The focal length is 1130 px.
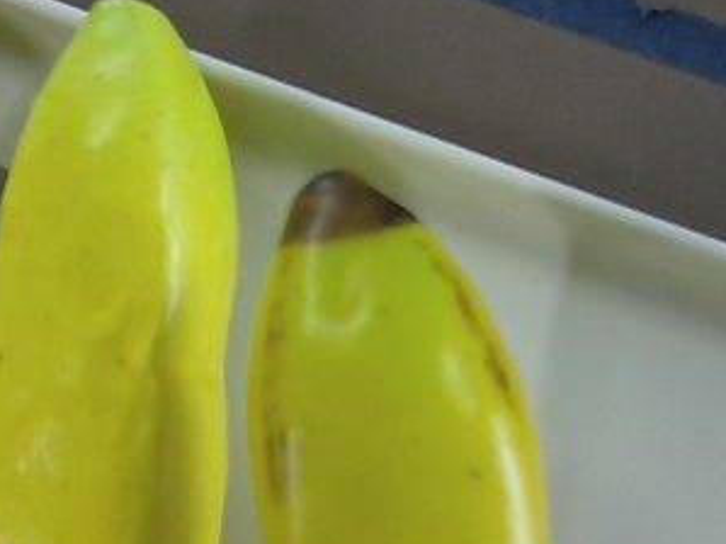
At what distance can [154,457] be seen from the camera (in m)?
0.15

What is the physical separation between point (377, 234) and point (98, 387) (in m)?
0.04

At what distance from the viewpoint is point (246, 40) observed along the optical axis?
0.20m

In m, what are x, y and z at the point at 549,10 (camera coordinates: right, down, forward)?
(0.032, -0.045, 0.193)

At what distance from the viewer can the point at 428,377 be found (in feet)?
0.47

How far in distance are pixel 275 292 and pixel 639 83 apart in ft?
0.25

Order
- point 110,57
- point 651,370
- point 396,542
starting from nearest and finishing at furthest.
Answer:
point 396,542
point 110,57
point 651,370

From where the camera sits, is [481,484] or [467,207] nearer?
[481,484]

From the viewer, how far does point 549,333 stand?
0.611ft

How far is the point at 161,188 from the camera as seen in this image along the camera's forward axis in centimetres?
15.3

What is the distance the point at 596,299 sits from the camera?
7.31 inches

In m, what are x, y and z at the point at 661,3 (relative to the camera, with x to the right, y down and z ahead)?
(0.051, -0.046, 0.191)

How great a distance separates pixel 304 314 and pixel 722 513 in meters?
0.08

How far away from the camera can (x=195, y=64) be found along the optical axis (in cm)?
17.0

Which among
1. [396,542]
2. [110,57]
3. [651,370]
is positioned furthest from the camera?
[651,370]

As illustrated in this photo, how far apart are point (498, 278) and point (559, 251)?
11 mm

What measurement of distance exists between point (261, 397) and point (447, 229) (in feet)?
0.17

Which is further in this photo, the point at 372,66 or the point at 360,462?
the point at 372,66

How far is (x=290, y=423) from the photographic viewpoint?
0.486 feet

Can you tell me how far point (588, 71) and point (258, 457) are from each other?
88 mm

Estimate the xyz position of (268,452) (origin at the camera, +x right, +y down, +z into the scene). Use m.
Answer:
(-0.013, 0.024, 0.151)

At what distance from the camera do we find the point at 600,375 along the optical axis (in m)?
0.18

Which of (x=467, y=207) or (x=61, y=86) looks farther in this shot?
(x=467, y=207)
